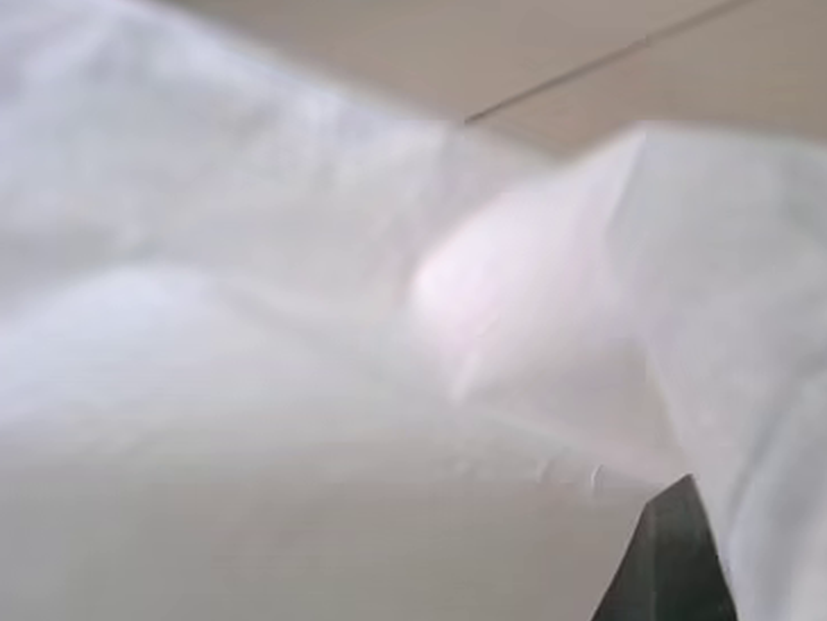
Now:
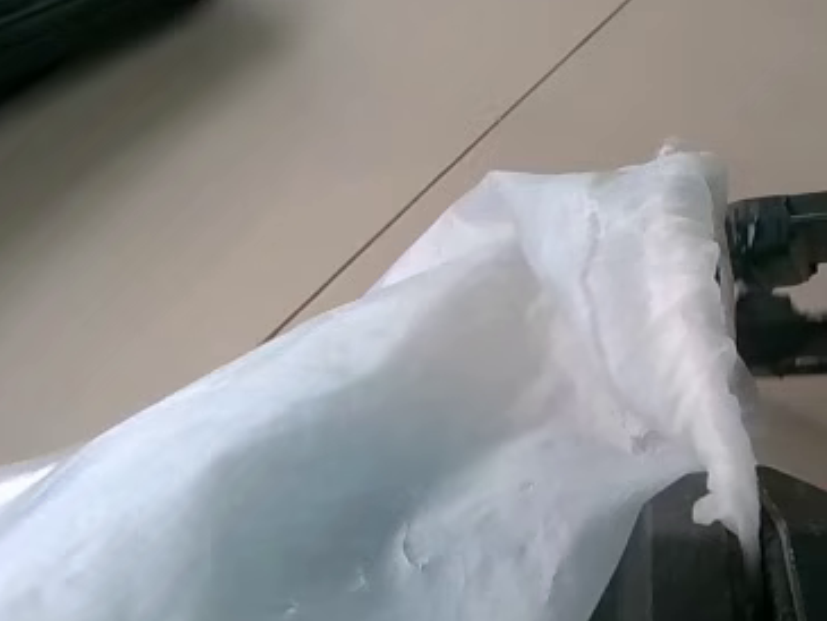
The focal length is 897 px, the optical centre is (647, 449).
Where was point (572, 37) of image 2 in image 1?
[703, 15]
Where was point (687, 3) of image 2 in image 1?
[814, 32]
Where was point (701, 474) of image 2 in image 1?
moved
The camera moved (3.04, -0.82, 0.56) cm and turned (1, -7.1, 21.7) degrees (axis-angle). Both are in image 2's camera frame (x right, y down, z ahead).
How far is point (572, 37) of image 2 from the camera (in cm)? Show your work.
Same point in image 1: (703, 15)
Lens distortion: small
Without the rotation = (703, 15) rotated by (-1, 7.1, -21.7) degrees = (650, 21)
Disparity in x = 650 − 572 = 78 px
Pixels from centre = 650 − 647 = 3 px
Depth = (focal length × move right − pixels from centre × move ahead) / disparity = (897 × 3.04 − 3 × 0.56) / 78 = (2726.88 − 1.68) / 78 = 2725.2 / 78 = 34.9 cm
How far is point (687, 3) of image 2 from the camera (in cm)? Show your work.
Same point in image 1: (814, 32)
Lens distortion: small
Without the rotation = (814, 32) rotated by (-1, 7.1, -21.7) degrees = (760, -11)
Disparity in x = 760 − 687 = 73 px
Pixels from centre = 760 − 647 = 113 px
Depth = (focal length × move right − pixels from centre × move ahead) / disparity = (897 × 3.04 − 113 × 0.56) / 73 = (2726.88 − 63.28) / 73 = 2663.6 / 73 = 36.5 cm
